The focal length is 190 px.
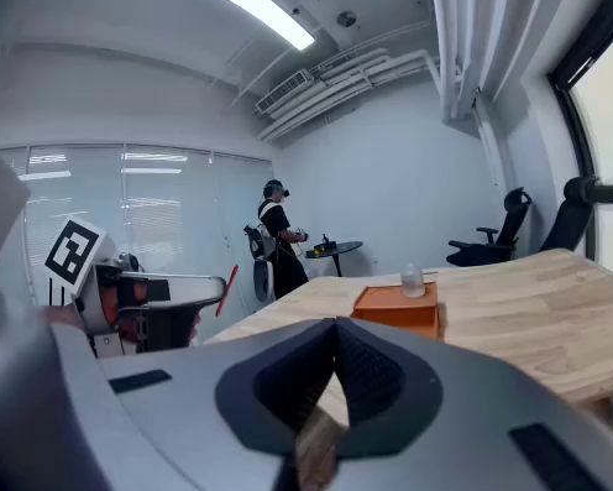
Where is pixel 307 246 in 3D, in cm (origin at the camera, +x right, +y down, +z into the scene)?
(0.9, 2.3, 322.3)

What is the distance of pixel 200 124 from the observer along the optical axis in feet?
7.039

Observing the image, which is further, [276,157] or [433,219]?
[276,157]

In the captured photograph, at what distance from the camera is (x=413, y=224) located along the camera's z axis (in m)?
2.116

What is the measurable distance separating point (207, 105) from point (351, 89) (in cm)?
206.5

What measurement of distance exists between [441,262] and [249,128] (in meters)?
3.503

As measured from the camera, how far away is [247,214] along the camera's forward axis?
8.800 ft

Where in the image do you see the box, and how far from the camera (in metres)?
(401,306), 0.463 metres

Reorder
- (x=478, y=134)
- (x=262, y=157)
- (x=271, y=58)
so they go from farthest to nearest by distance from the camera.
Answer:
(x=262, y=157)
(x=271, y=58)
(x=478, y=134)

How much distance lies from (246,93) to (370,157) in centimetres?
243.8

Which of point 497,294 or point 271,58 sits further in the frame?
point 271,58

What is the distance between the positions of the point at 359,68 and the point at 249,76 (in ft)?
5.292

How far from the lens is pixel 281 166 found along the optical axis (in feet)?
10.552

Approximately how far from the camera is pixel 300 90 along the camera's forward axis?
78.97 inches

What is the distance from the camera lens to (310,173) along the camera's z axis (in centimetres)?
287.9

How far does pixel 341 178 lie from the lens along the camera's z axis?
2.583 metres

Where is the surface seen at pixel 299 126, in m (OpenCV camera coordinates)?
(-0.165, -2.028, 2.858)

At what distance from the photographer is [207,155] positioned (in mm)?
2240
